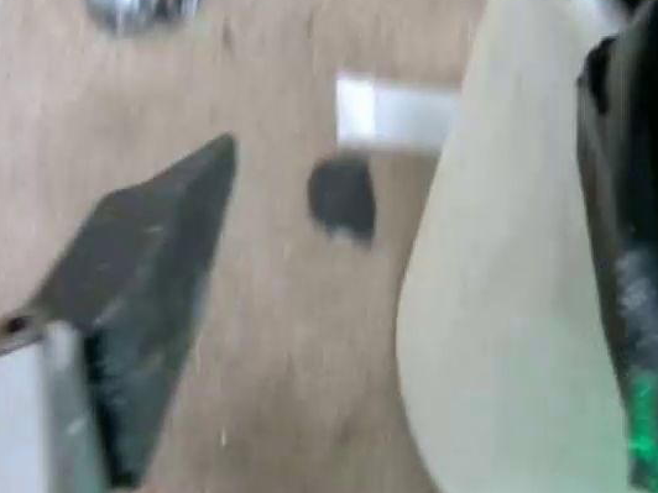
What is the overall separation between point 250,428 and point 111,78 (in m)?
0.219

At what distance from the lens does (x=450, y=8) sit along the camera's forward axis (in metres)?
0.555

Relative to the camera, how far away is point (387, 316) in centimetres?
41.9

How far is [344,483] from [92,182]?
0.222 m

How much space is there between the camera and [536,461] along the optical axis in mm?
284

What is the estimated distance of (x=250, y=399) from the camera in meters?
0.385

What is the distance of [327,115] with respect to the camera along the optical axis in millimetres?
475

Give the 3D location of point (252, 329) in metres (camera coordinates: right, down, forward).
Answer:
(-0.047, 0.039, 0.401)

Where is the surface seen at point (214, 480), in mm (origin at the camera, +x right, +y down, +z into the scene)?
(-64, 100, 366)

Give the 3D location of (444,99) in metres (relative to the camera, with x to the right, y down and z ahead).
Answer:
(0.100, -0.095, 0.506)

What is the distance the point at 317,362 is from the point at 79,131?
0.667 feet

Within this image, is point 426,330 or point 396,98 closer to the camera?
point 426,330

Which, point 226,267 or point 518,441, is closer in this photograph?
point 518,441

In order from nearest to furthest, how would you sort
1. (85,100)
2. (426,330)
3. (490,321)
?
(490,321) < (426,330) < (85,100)

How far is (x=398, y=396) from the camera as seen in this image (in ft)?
1.319

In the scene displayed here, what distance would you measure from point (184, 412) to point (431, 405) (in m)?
0.146

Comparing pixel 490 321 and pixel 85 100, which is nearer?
pixel 490 321

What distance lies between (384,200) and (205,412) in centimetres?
17.0

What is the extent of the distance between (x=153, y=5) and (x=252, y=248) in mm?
176

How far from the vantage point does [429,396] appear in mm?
351

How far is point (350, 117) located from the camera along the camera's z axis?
47.8 cm

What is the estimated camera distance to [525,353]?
0.263 metres

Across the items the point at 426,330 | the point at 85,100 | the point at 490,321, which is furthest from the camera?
the point at 85,100
